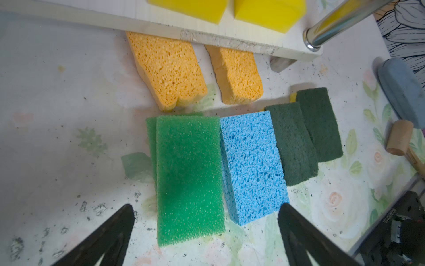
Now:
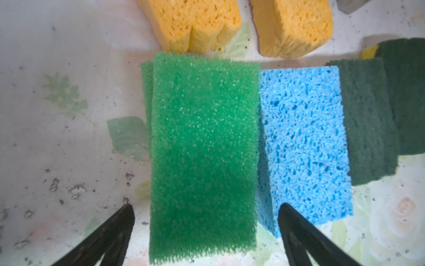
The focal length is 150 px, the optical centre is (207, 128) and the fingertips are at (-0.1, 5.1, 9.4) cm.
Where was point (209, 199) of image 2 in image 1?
[193, 202]
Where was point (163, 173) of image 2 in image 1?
[165, 187]
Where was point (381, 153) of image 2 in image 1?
[306, 162]
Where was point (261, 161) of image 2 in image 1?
[227, 174]
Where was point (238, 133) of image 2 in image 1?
[208, 159]
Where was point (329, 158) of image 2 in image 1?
[270, 168]
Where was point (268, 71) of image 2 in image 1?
[226, 118]
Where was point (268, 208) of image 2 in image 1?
[234, 206]
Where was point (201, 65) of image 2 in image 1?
[185, 120]
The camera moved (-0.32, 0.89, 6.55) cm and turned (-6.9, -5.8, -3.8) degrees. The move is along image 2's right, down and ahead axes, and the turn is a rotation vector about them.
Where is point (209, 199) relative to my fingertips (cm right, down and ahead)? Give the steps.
Match in image 1: (193, 202)
Lens distortion: small, but non-square pixels can throw off triangulation
Estimated depth ≈ 9.1 cm
Right of the camera ≈ 0.1 cm
Down from the camera ≈ 4.1 cm
From the fingertips = (right, down, depth) − fingertips = (0.1, 4.1, 9.1) − (-0.1, 5.1, 9.4) = (0.2, -1.0, -0.3) cm
Is that point where the fingertips would close? maybe
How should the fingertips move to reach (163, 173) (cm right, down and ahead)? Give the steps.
Match in image 1: (165, 187)
Lens distortion: small
Without the rotation = (165, 187) rotated by (6.9, 5.8, 3.8) degrees = (179, 164)
Parallax in x = 179 − 163 = 16 px
Pixels from centre = 179 − 207 = -28 px
Depth = (focal length × move right − pixels from centre × move ahead) ÷ parallax = (150 × (-0.32) − (-28) × 6.55) ÷ 16 = (-48 − (-183.4)) ÷ 16 = 135.4 ÷ 16 = 8.5 cm
Right of the camera = (x − centre x) × depth ÷ focal length = (163 − 207) × 8.5 ÷ 150 = -2.5 cm
Down from the camera = (y − centre y) × depth ÷ focal length = (173 − 128) × 8.5 ÷ 150 = 2.5 cm
From the fingertips = (right, down, depth) − fingertips = (-2.5, 2.5, 8.5) − (-0.1, 5.1, 9.4) = (-2.4, -2.6, -0.9) cm
Is that point where the fingertips would close? no
